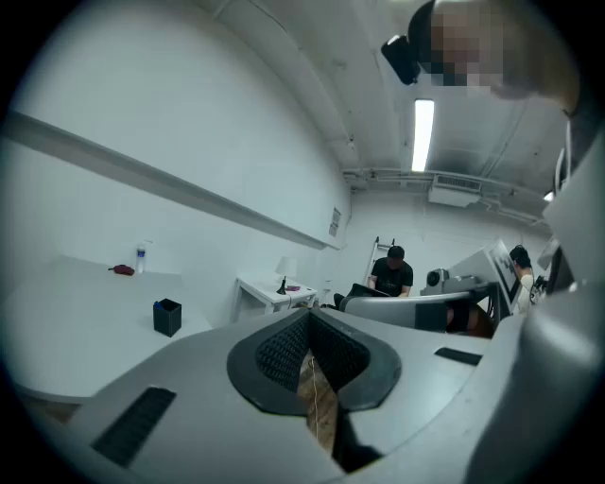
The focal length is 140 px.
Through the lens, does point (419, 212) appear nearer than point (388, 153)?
No

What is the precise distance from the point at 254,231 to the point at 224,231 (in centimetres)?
29.9

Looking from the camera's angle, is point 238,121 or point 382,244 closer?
point 238,121

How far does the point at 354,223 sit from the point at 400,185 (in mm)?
1224

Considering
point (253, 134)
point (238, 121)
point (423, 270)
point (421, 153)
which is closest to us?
point (238, 121)

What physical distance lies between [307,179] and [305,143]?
43.2 cm

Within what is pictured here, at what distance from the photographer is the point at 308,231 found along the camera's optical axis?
1.838 metres

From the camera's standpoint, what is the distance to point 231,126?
793 mm

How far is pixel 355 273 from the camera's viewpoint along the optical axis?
9.072 ft

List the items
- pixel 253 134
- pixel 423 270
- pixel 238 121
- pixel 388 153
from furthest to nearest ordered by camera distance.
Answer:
pixel 423 270 > pixel 388 153 > pixel 253 134 > pixel 238 121

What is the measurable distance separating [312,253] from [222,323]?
153.2cm

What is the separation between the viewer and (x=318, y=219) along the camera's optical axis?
1.983 meters

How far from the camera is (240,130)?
861 millimetres

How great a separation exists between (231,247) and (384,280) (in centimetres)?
147.6

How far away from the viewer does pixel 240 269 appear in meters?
1.250

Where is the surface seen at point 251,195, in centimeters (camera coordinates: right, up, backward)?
(-41.8, 36.9, -108.1)

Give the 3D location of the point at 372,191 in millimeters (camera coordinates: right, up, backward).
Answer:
(1513, 1086, -2852)

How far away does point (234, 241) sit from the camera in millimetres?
1160

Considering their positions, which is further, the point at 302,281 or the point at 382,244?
the point at 382,244

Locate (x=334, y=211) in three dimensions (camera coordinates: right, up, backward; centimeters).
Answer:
(51.9, 50.8, -237.8)

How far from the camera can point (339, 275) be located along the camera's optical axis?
115.31 inches

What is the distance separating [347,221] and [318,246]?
113.4 centimetres

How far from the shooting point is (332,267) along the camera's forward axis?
284.5cm
